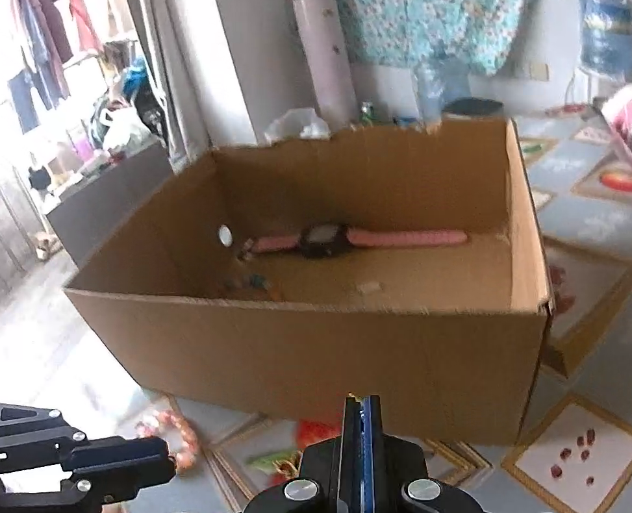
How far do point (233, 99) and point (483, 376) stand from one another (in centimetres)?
182.3

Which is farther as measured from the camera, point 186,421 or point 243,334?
point 186,421

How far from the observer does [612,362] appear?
0.642 feet

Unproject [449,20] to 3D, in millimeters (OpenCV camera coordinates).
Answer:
(586, -1161, 1602)

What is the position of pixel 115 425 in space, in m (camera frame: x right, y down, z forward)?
(-0.172, 0.132, 0.281)

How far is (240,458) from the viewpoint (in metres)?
0.231

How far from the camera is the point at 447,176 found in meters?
0.329

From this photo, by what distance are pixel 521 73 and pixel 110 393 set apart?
2015 millimetres

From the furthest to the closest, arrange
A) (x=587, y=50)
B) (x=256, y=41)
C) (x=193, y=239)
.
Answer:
(x=256, y=41) > (x=587, y=50) > (x=193, y=239)

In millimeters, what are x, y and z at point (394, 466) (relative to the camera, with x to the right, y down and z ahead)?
(18, 49, 82)

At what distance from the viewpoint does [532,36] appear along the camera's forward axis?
1.471 metres

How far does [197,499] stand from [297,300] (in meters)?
0.180

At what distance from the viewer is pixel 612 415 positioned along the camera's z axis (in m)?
0.169

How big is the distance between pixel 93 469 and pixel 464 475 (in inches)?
7.60

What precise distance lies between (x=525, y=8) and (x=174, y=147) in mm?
1784

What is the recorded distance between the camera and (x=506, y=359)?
142mm

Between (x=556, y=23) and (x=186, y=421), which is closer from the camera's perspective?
(x=186, y=421)

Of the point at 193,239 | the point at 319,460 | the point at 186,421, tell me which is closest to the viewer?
the point at 319,460

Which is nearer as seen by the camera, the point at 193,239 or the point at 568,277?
the point at 568,277

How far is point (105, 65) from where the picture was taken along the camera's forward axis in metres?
2.354

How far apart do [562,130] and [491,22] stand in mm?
1463

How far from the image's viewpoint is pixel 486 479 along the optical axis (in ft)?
0.575

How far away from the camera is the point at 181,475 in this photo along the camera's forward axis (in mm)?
229
